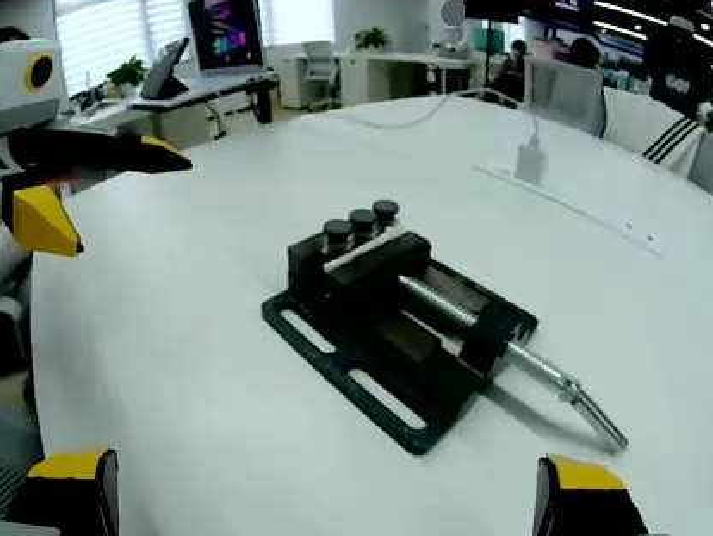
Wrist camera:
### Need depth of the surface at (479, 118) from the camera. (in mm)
811 mm

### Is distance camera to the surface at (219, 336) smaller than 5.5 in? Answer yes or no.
no

